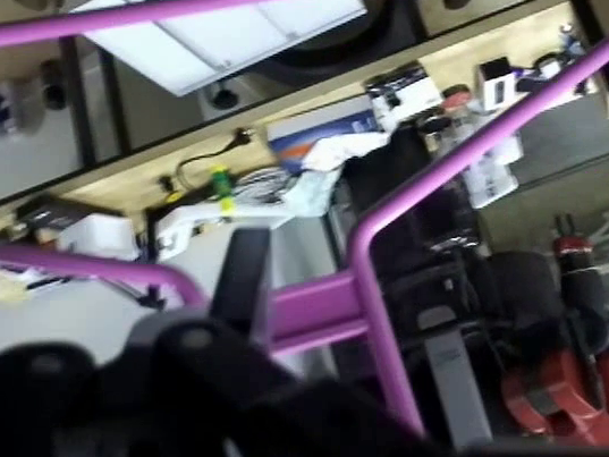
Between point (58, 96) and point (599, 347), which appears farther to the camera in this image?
point (58, 96)

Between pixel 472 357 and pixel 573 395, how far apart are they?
0.329 m

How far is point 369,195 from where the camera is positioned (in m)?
2.036

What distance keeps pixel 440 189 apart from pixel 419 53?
1.233ft

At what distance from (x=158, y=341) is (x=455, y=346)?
224.7 centimetres

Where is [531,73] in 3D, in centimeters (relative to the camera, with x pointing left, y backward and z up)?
(-51.8, -185.8, 35.5)

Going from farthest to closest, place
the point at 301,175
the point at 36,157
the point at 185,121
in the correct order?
the point at 36,157 > the point at 185,121 > the point at 301,175

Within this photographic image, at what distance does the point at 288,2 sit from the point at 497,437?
4.279 feet

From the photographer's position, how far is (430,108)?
187.5 centimetres

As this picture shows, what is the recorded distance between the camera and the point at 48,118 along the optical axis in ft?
8.421

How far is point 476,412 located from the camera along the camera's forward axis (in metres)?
2.264

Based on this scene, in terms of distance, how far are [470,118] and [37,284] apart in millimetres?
1218

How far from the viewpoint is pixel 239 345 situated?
0.383ft

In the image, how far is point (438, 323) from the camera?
2.329m

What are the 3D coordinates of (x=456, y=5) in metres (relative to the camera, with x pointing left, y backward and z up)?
(-0.435, -2.326, 0.640)

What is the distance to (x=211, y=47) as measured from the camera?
1.705m

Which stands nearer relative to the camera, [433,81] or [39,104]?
[433,81]

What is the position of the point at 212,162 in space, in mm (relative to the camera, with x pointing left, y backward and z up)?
(208, -1895, 151)

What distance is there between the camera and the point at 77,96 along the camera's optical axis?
2144mm

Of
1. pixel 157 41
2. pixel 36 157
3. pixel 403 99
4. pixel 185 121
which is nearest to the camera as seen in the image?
pixel 157 41

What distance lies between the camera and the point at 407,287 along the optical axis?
2.394m

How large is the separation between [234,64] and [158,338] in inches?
67.54
